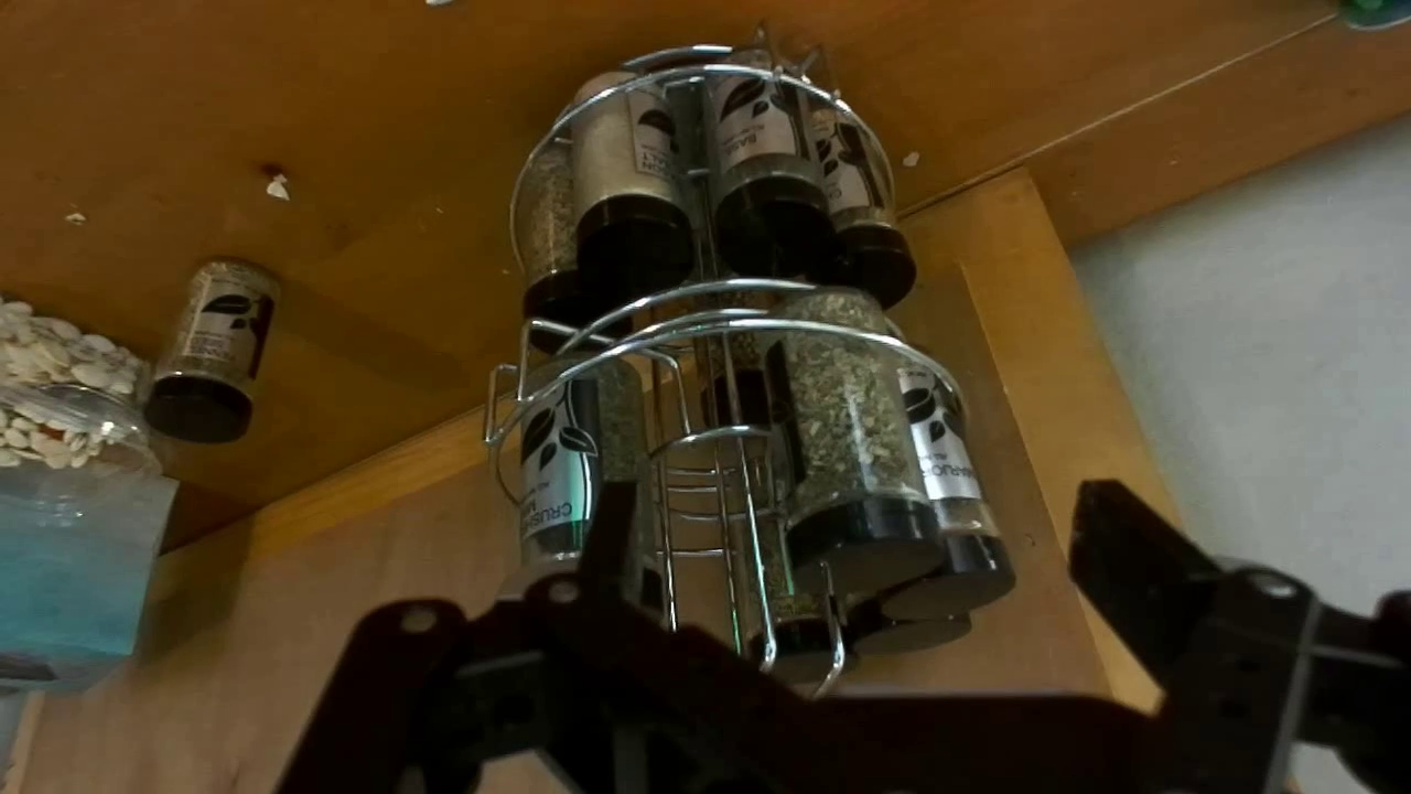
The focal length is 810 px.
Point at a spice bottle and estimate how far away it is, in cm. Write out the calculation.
Location: (198, 409)
Edge pixels: (190, 440), (238, 259)
Size in the image = sqrt((238 - 190)^2 + (440 - 259)^2) = 187 px
True size: about 9.9 cm
Depth = focal length * true size / size in the image = 810 * 9.9 / 187 = 42.9 cm
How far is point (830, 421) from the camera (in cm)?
24.6
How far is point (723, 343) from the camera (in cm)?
28.7
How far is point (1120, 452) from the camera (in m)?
0.346
